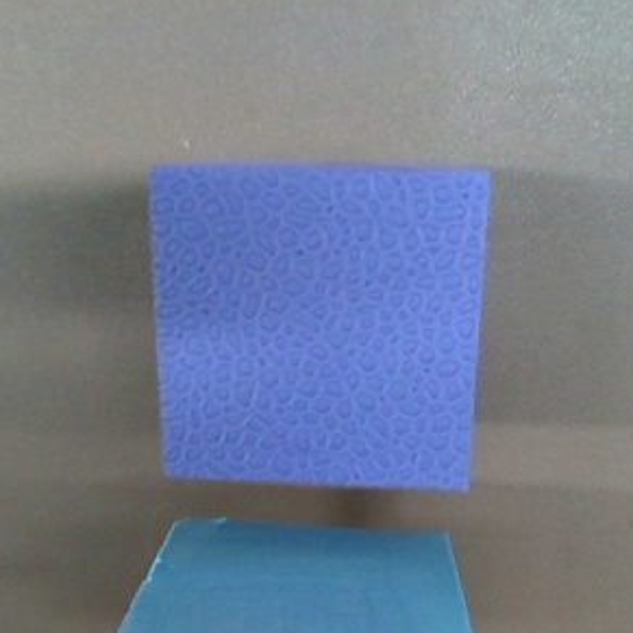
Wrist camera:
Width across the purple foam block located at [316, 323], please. 6.0 centimeters
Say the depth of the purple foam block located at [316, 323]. 15.8 centimeters
